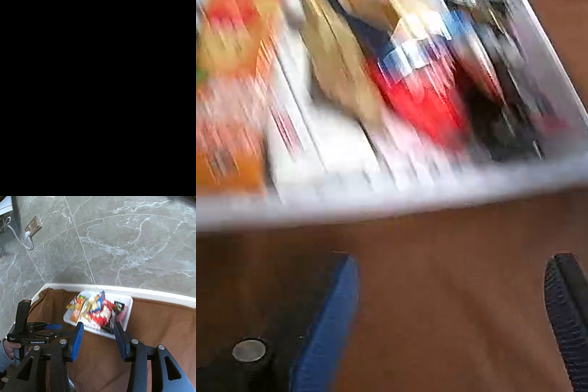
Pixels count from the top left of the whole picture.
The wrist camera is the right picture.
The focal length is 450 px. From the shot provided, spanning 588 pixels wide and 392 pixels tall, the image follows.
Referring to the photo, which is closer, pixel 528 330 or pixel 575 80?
pixel 528 330

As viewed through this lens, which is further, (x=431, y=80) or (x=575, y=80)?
(x=575, y=80)

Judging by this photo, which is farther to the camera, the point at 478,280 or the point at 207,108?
the point at 478,280

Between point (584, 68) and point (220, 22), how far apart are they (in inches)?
11.69

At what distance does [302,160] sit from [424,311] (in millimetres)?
107

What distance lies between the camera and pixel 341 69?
23.8 centimetres

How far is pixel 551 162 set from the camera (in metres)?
0.282

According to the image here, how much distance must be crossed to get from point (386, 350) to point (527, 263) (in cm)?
10.7

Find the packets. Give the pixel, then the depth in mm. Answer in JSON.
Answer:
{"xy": [348, 57], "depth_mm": 240}

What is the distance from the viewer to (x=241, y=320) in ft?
0.729

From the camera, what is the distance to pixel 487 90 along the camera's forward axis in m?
0.269

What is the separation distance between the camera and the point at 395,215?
0.879 feet

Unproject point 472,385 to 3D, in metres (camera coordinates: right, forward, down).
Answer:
(0.043, 0.238, 0.108)

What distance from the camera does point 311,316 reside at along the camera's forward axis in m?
0.092

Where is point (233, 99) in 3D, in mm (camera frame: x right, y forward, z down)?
(-85, 227, -50)

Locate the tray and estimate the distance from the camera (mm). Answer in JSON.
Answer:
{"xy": [572, 174], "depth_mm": 280}

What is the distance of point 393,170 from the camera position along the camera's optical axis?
255 millimetres

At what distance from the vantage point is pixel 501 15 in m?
0.322

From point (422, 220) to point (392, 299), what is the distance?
2.06 inches
